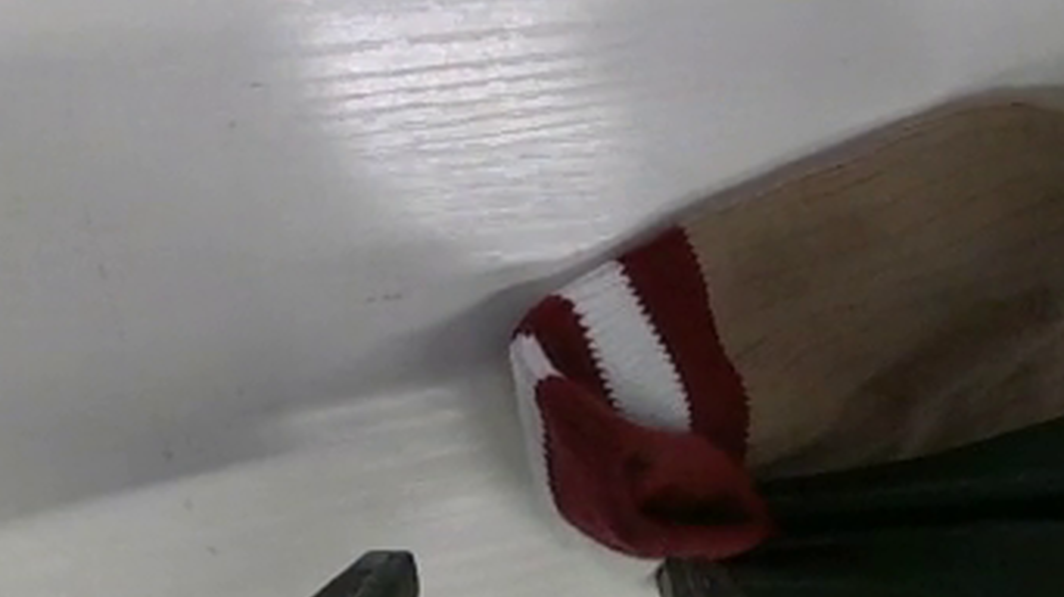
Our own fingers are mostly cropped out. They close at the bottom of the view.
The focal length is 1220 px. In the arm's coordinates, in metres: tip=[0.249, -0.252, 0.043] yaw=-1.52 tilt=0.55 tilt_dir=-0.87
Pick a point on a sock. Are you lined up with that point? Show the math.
Sock: at (1000, 262)
Where the gripper would land: (443, 446)
Offset right in the image: about 0.092 m
Offset up in the image: about 0.013 m
Image right, in the arm's axes = (cos(yaw), sin(yaw)) = (cos(-1.52), sin(-1.52)) = (0.051, -0.999)
Image up, in the arm's axes = (-sin(yaw), cos(yaw)) = (0.999, 0.051)
Move = offset right * image right + offset up * image up = 0.092 * (0.051, -0.999) + 0.013 * (0.999, 0.051) = (0.018, -0.091) m
New position = tip + move = (0.249, -0.252) + (0.018, -0.091) = (0.267, -0.343) m
Distance to move = sqrt(0.018^2 + (-0.091)^2) = 0.093 m
Lined up (within 0.02 m)? 0.093 >= 0.02, so no
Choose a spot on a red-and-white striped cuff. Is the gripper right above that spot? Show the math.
Red-and-white striped cuff: at (633, 402)
Where the gripper would land: (443, 446)
Offset right in the image: about 0.025 m
Offset up in the image: about 0.006 m
Image right, in the arm's axes = (cos(yaw), sin(yaw)) = (cos(-1.52), sin(-1.52)) = (0.051, -0.999)
Image up, in the arm's axes = (-sin(yaw), cos(yaw)) = (0.999, 0.051)
Move = offset right * image right + offset up * image up = 0.025 * (0.051, -0.999) + 0.006 * (0.999, 0.051) = (0.007, -0.025) m
New position = tip + move = (0.249, -0.252) + (0.007, -0.025) = (0.256, -0.277) m
Distance to move = sqrt(0.007^2 + (-0.025)^2) = 0.026 m
Lined up (within 0.02 m)? 0.026 >= 0.02, so no
